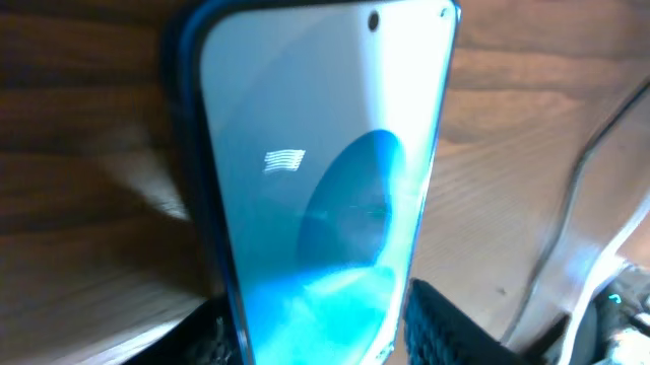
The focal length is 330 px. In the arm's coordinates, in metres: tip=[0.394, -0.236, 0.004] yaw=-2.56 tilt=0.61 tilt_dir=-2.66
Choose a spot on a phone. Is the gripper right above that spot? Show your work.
Phone: at (306, 80)
Where the gripper would land: (320, 295)
Error right in the image ≈ -0.003 m
Error up in the image ≈ 0.062 m
Image right, in the arm's axes = (cos(yaw), sin(yaw)) = (cos(-2.56), sin(-2.56)) = (-0.836, -0.549)
Image up, in the arm's axes = (-sin(yaw), cos(yaw)) = (0.549, -0.836)
Move = error right × image right + error up × image up = -0.003 × (-0.836, -0.549) + 0.062 × (0.549, -0.836) = (0.037, -0.050) m
Target = tip + move = (0.394, -0.236) + (0.037, -0.050) = (0.431, -0.286) m
Length of the move = √(0.037² + (-0.050)²) = 0.062 m
Lined up (within 0.02 m)? 0.062 ≥ 0.02, so no
